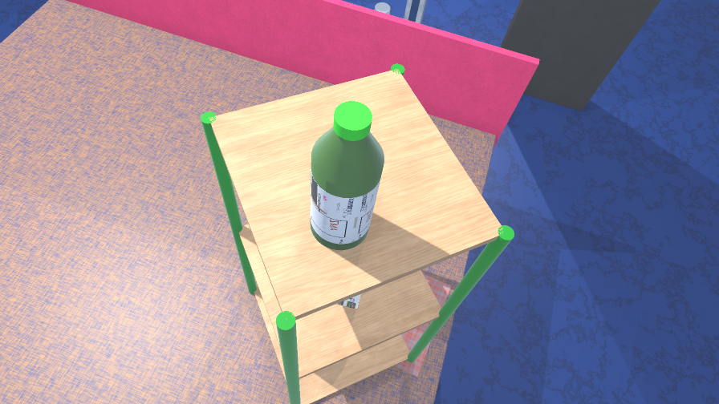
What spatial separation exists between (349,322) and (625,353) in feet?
4.844

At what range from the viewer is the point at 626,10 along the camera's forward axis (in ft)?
6.373

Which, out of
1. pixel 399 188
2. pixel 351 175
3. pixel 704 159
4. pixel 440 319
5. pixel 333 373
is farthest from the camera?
pixel 704 159

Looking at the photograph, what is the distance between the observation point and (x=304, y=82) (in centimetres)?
141.7

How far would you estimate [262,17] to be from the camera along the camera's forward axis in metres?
1.304

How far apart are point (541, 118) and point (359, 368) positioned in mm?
1795

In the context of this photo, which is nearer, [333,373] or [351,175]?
[351,175]

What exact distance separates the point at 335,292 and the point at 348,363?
569 millimetres

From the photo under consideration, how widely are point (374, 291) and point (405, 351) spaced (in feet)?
0.984

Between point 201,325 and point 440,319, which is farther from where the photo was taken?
point 201,325

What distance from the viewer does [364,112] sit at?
379 millimetres

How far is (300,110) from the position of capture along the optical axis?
605 mm

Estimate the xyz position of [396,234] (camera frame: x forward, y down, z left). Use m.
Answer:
(0.526, 0.035, -0.041)

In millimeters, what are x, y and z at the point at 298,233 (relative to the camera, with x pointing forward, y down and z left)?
(515, 34, 64)

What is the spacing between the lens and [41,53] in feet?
4.526

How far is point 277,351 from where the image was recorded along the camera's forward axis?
3.275 feet

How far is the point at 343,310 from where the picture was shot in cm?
76.6

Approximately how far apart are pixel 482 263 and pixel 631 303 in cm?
161.8

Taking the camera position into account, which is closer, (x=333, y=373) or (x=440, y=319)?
(x=440, y=319)

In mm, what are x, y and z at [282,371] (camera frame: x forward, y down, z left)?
(979, 343, 155)

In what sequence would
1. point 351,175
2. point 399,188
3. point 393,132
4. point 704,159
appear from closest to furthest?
point 351,175
point 399,188
point 393,132
point 704,159

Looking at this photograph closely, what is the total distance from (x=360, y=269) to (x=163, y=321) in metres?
0.691

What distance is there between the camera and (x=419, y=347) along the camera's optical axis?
0.927 m
